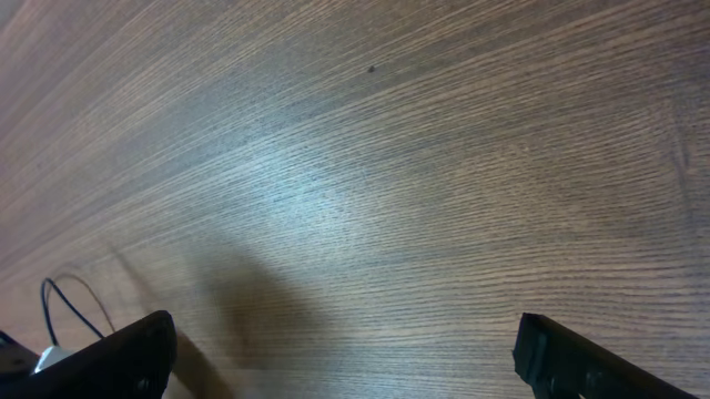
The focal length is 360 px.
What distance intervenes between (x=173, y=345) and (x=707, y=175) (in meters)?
0.21

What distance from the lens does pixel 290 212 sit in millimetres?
248

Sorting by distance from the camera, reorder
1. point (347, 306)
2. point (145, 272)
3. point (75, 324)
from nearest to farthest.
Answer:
point (347, 306)
point (145, 272)
point (75, 324)

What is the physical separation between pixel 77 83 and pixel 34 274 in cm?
25.9

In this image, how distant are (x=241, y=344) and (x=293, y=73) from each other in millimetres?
212

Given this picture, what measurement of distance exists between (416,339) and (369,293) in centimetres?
3.9

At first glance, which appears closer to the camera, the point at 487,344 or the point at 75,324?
the point at 487,344

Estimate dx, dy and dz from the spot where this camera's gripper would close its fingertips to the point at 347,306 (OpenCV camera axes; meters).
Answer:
(-0.002, 0.036, 0.142)

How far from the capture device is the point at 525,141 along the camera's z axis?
0.579 ft

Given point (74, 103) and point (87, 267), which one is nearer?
point (74, 103)

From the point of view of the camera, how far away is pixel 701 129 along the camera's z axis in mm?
146

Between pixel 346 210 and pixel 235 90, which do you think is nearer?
pixel 346 210

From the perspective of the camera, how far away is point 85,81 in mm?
339

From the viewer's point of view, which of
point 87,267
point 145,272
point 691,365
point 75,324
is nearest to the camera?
point 691,365

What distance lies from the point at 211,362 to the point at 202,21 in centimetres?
27.6

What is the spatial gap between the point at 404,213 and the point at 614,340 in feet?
0.39

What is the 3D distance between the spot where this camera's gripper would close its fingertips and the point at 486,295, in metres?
0.12

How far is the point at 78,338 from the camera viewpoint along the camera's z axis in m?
0.41

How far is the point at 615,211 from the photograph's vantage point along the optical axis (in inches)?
6.43

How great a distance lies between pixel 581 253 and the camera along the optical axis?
0.563ft

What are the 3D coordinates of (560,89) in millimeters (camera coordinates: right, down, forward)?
(98, -51, 167)

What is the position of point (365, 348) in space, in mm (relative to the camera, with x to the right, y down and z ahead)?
(9, 98, 235)

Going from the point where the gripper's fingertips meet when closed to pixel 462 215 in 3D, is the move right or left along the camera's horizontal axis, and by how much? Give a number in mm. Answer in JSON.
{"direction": "right", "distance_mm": 60}

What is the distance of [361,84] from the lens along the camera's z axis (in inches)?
8.35

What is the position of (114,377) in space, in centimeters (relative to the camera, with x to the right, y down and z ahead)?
(-4.7, 3.6, 7.1)

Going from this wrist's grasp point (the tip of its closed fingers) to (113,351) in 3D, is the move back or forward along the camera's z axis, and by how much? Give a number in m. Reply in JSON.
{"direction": "back", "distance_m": 0.025}

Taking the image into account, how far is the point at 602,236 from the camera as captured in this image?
0.17 metres
